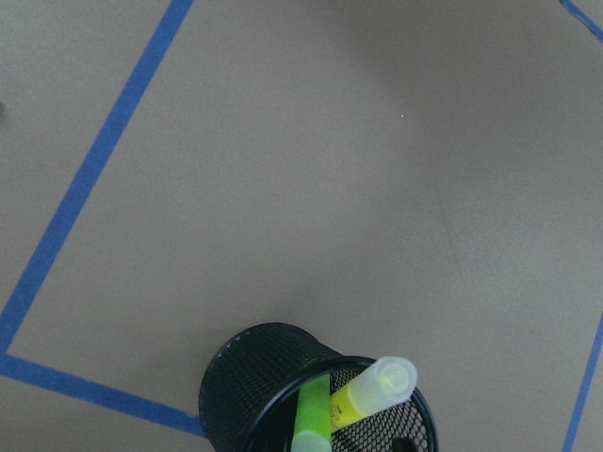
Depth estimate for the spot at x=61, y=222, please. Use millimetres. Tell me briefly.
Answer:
About 219 millimetres.
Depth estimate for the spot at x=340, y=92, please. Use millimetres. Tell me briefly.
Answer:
About 277 millimetres.
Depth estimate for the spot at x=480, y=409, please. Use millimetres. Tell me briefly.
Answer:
About 310 millimetres.
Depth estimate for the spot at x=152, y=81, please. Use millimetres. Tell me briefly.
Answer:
About 236 millimetres.
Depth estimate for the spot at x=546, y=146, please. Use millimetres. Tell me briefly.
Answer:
About 339 millimetres.
